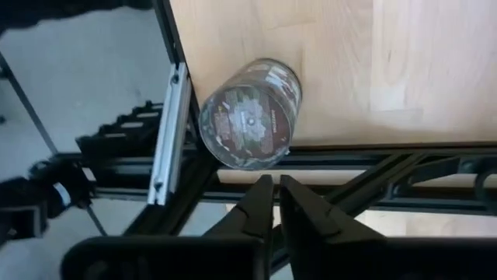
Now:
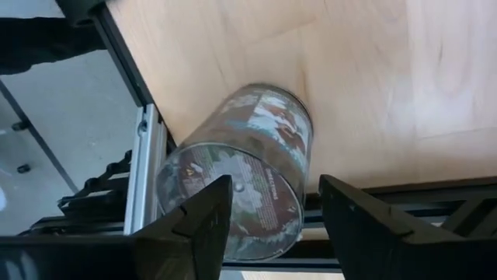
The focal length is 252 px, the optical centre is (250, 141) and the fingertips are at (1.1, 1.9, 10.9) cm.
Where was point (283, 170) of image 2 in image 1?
[285, 108]
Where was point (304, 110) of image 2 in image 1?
[298, 81]
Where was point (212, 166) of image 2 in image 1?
[237, 105]
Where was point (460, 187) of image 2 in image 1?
[390, 148]
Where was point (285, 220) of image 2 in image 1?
[278, 146]
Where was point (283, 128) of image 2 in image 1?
[285, 87]
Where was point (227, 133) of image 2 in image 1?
[254, 81]
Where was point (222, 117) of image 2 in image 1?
[247, 74]
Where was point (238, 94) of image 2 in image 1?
[255, 63]
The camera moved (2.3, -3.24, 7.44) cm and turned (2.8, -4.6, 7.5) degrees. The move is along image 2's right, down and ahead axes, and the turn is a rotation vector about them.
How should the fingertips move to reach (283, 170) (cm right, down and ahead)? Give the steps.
Match in image 1: (285, 108)
Lens distortion: small
With the camera's turn undone = (285, 108) rotated by (-2.8, 4.6, -7.5) degrees = (302, 114)
Disparity in y = 114 - 170 = -56 px
Pixels from centre = 114 - 141 = -27 px
Depth = (focal length * move down - pixels from centre * move ahead) / disparity = (252 * (-3.24) - (-27) * 7.44) / (-56) = (-816.48 - (-200.88)) / (-56) = -615.6 / (-56) = 11.0 cm
Right of the camera = (x - centre x) * depth / focal length = (283 - 250) * 11.0 / 252 = 1.4 cm
Down from the camera = (y - centre y) * depth / focal length = (170 - 141) * 11.0 / 252 = 1.3 cm
From the fingertips = (right, down, depth) - fingertips = (1.4, 1.3, 11.0) - (1.1, 1.9, 10.9) = (0.3, -0.6, 0.1) cm
Between the fingers? yes
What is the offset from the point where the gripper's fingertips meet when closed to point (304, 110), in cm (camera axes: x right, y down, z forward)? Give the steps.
Match in image 1: (298, 81)
Lens distortion: small
With the camera's turn undone = (298, 81) rotated by (-2.8, 4.6, -7.5) degrees = (311, 86)
Disparity in y = 86 - 110 = -24 px
Pixels from centre = 86 - 141 = -55 px
Depth = (focal length * move down - pixels from centre * move ahead) / disparity = (252 * (-3.24) - (-55) * 7.44) / (-24) = (-816.48 - (-409.2)) / (-24) = -407.28 / (-24) = 17.0 cm
Right of the camera = (x - centre x) * depth / focal length = (304 - 250) * 17.0 / 252 = 3.6 cm
Down from the camera = (y - centre y) * depth / focal length = (110 - 141) * 17.0 / 252 = -2.1 cm
From the fingertips = (right, down, depth) - fingertips = (3.6, -2.1, 17.0) - (1.1, 1.9, 10.9) = (2.5, -4.0, 6.1) cm
Between the fingers? no
